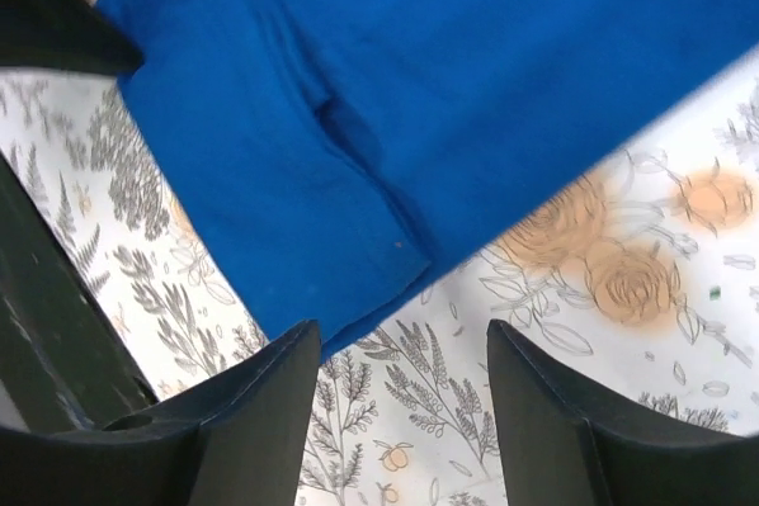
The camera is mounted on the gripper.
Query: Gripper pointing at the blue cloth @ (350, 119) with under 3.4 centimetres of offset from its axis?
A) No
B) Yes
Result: B) Yes
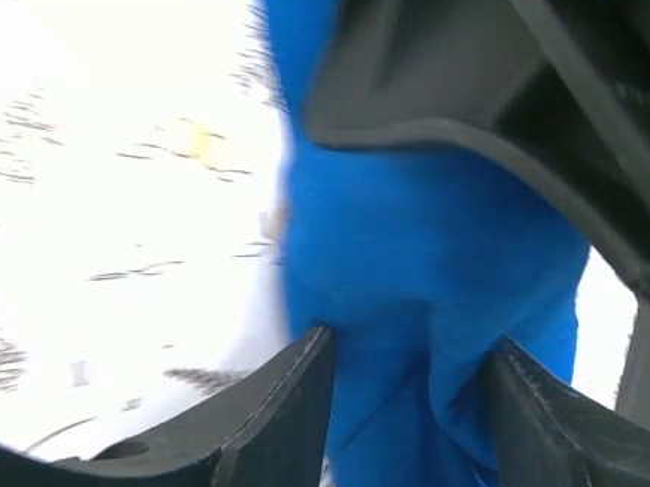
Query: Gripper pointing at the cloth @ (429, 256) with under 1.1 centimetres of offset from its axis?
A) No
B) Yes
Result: A) No
